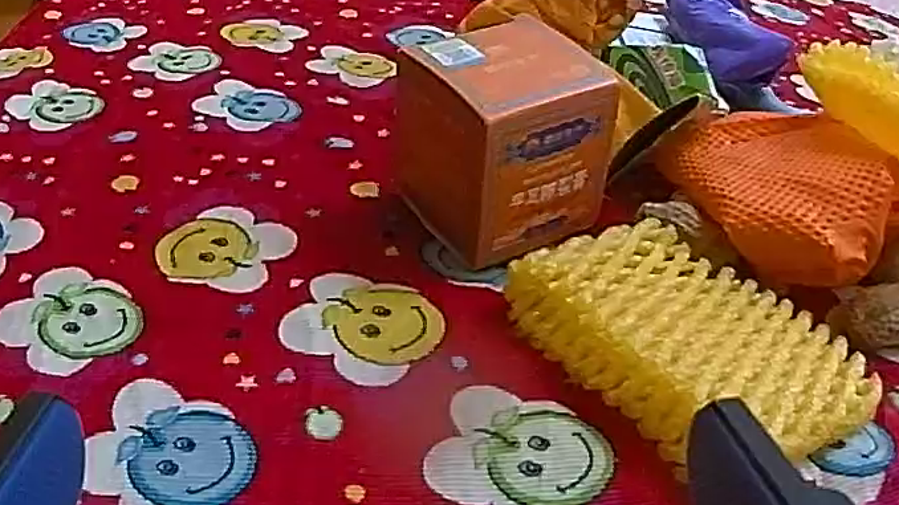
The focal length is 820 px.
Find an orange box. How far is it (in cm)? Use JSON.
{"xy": [505, 112], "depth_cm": 19.3}
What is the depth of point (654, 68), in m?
0.268
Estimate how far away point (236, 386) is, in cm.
17.5
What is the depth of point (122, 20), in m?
0.369
